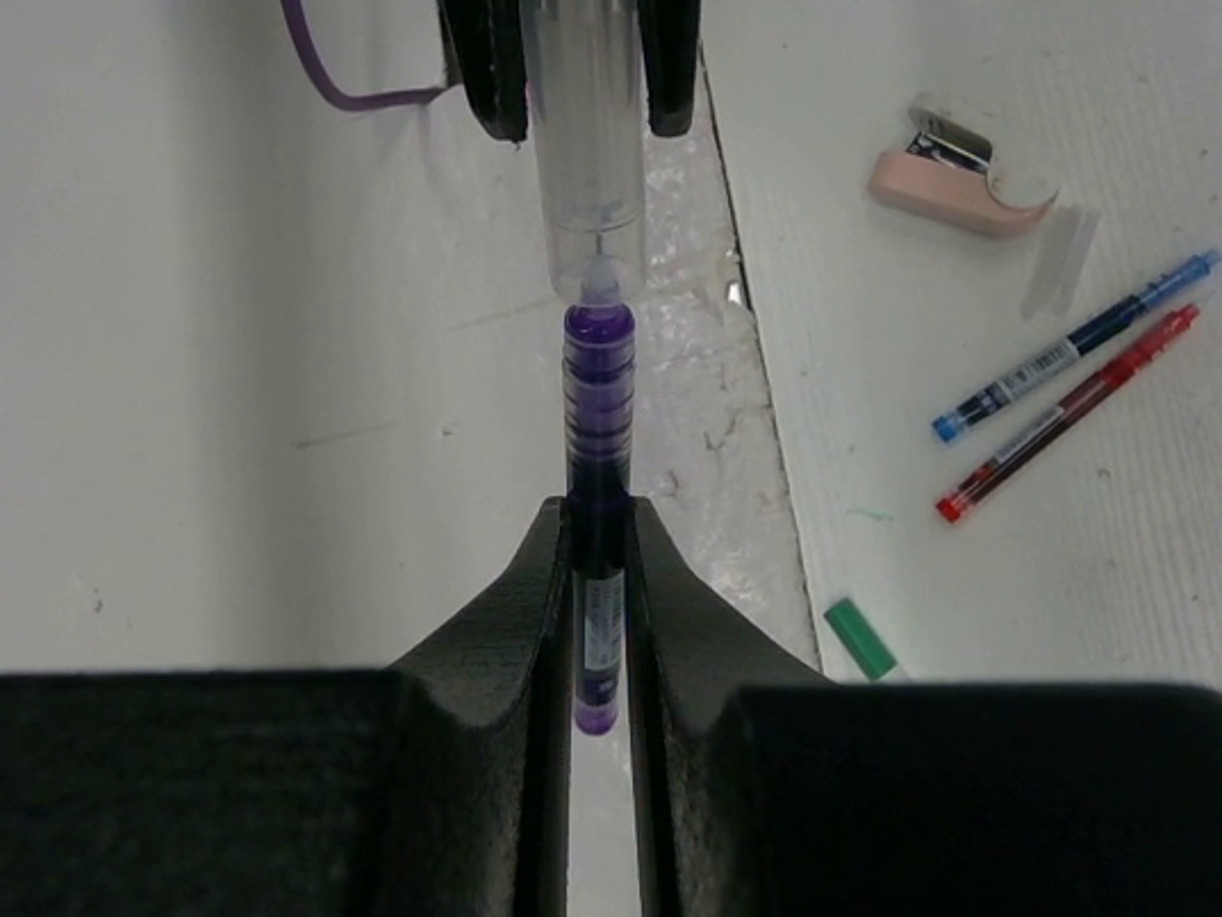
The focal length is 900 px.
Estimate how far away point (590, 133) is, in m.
0.087
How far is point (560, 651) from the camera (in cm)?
8.5
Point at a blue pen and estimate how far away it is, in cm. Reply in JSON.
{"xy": [1132, 308], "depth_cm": 32.2}
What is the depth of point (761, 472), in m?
0.362
